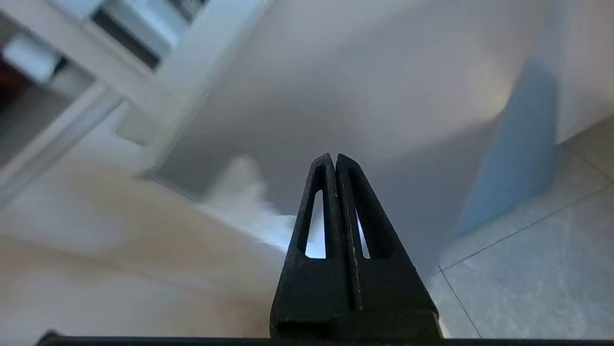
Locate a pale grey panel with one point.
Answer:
(360, 96)

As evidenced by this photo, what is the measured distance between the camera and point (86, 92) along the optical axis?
20.41 inches

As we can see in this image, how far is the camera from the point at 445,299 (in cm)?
113.0

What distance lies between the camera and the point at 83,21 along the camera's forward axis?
0.45 m

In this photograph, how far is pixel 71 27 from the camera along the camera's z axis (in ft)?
1.47

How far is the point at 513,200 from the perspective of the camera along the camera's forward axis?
1.15 meters

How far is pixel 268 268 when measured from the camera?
43.55 inches

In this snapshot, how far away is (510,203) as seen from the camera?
3.765 ft

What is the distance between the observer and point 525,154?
97.8cm
